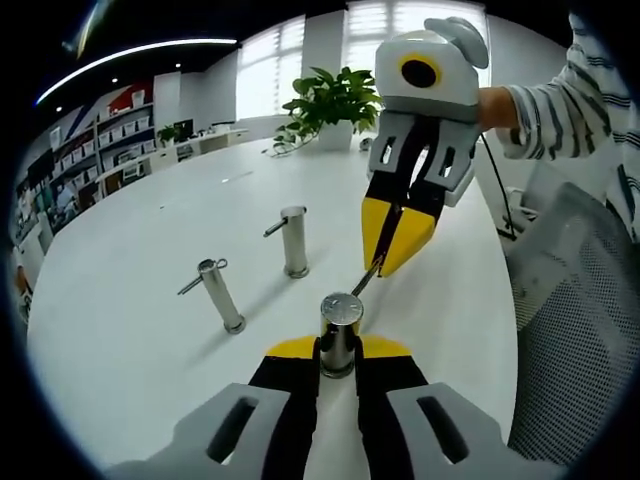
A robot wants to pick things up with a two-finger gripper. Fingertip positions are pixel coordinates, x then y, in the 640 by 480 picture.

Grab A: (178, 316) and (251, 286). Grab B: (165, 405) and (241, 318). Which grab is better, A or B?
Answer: A

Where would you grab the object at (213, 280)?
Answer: [[201, 292], [241, 304]]

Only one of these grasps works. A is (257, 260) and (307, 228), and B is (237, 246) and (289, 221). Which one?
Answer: A

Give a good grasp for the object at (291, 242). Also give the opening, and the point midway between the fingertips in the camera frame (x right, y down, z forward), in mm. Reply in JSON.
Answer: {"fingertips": [[244, 262], [328, 232]], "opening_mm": 84, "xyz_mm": [-38, 2, 181]}

